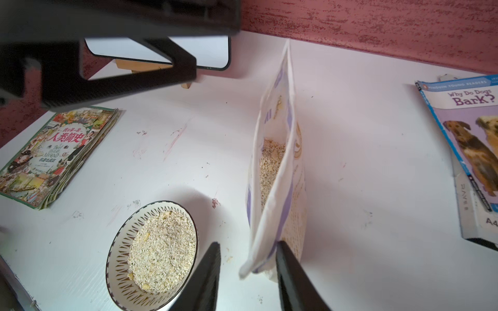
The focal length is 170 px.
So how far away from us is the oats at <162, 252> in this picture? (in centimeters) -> Roughly 21.2 cm
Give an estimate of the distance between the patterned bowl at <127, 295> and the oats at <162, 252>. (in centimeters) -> Roughly 5.6 cm
